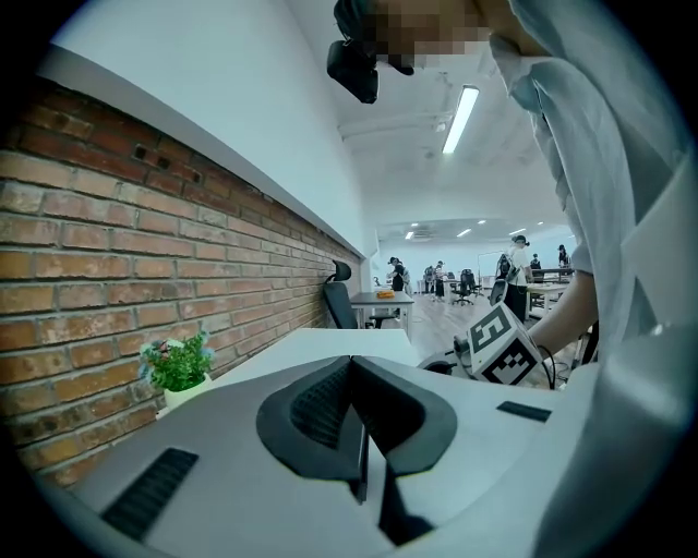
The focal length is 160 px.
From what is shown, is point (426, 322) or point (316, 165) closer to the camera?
point (316, 165)

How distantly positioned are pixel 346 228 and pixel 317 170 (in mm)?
804

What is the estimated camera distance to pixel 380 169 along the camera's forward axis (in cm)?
308.0

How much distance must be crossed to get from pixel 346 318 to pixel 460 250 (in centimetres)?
497.2

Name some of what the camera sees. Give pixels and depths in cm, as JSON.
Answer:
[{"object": "office chair", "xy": [339, 302], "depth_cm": 139.4}]

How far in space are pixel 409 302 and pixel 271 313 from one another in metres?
1.60

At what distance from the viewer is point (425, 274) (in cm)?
494.4

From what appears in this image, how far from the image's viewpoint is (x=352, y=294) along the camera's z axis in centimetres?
264.9

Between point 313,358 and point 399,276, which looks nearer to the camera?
point 313,358

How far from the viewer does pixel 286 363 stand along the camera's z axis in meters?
0.55

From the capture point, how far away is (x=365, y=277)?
361.4 cm

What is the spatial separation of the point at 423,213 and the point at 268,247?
330.7 cm

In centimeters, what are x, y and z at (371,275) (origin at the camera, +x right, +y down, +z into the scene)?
(51.6, -3.8, 361.5)

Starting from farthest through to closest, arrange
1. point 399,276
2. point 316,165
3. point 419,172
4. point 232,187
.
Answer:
point 399,276, point 419,172, point 316,165, point 232,187

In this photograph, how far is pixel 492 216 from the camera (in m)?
2.72

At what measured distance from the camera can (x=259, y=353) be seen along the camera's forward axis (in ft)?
2.01

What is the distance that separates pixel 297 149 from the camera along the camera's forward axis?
29.44 inches

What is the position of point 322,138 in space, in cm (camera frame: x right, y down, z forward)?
(-21.8, -117.0, 114.2)
